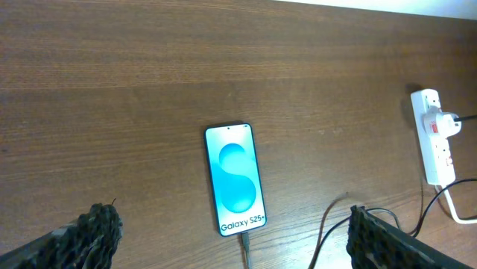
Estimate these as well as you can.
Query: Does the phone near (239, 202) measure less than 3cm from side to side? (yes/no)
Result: No.
